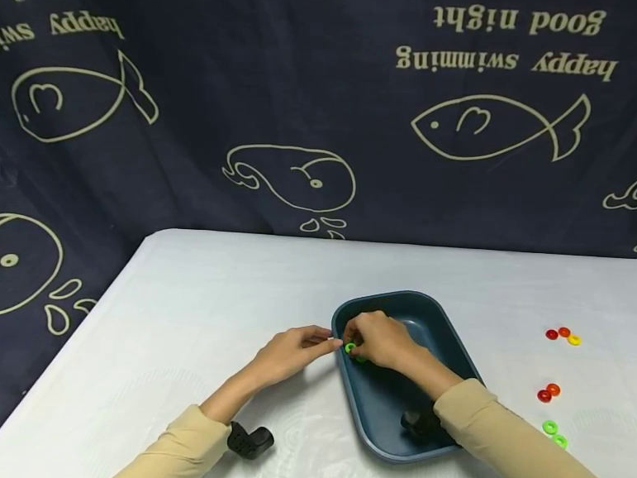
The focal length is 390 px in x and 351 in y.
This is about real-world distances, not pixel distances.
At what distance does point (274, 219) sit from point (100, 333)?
0.342 m

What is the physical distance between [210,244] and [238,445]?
0.440 meters

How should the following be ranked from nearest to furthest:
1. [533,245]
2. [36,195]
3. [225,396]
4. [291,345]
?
[225,396]
[291,345]
[36,195]
[533,245]

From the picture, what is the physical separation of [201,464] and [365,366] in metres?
0.240

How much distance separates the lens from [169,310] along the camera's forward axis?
2.076ft

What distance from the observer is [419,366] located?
41.3 centimetres

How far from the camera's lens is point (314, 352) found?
0.470 m

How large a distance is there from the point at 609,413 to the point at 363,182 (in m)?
0.501

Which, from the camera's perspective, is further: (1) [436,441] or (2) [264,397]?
(2) [264,397]

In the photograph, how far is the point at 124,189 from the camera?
0.719m

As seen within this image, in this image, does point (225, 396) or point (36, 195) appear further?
point (36, 195)

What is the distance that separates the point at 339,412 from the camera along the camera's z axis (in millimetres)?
498

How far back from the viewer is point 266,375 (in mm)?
435

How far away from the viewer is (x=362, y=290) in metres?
0.613

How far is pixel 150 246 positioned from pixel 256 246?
0.671 feet

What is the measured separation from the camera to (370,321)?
1.605 ft

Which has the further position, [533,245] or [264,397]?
[533,245]

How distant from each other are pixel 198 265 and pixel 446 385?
1.579 feet

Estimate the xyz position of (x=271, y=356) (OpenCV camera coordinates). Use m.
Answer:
(-0.054, 0.155, 0.460)

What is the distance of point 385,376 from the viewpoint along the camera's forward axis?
1.723 ft

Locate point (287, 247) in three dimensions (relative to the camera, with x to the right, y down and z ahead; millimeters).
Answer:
(-56, 18, 728)

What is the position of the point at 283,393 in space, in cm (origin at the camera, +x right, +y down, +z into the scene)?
(-4.6, 23.3, 52.0)

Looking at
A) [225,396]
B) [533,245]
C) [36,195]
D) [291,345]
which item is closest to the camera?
[225,396]
